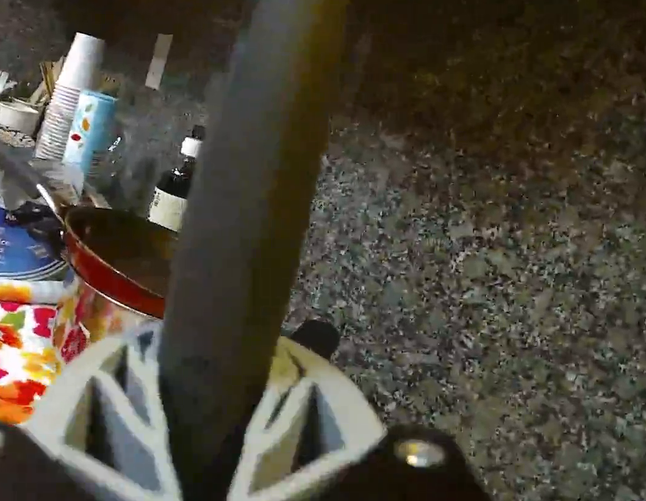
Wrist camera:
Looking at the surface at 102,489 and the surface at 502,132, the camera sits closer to the surface at 102,489.
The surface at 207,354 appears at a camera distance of 91mm.
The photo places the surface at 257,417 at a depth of 90mm.
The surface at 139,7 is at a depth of 1248mm.
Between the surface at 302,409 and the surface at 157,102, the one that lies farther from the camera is the surface at 157,102.
